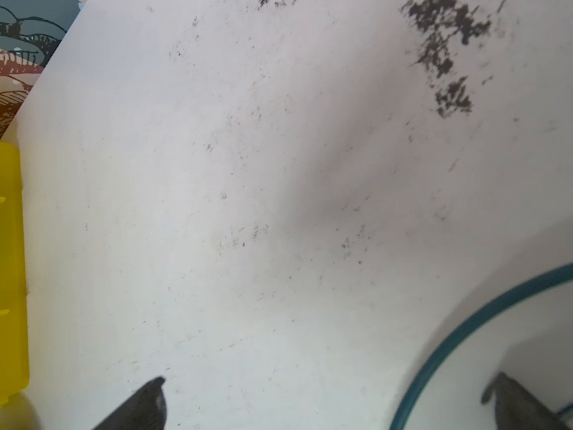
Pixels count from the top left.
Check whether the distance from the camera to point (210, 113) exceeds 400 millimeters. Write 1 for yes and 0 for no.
0
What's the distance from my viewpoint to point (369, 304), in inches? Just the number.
4.8
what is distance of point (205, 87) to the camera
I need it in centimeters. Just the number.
19.2
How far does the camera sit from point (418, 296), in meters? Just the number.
0.111
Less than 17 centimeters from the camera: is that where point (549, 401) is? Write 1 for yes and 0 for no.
1
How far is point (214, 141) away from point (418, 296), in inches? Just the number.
5.0
